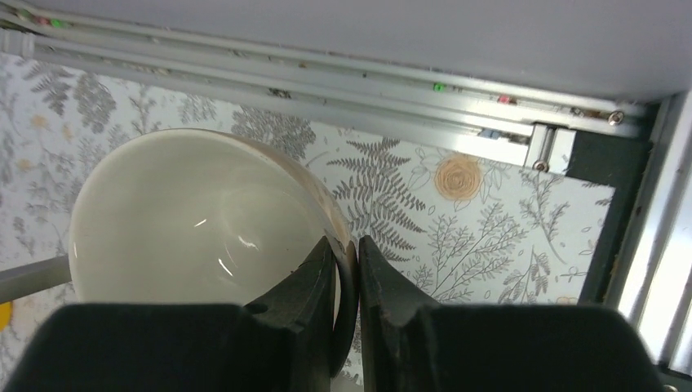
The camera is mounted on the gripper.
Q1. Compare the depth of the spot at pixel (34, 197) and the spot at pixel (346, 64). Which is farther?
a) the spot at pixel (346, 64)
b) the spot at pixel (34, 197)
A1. b

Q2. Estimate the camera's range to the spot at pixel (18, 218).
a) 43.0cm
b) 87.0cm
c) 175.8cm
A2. a

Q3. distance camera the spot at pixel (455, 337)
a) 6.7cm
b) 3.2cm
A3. b

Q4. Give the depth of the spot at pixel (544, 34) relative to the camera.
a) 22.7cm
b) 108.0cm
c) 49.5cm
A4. a

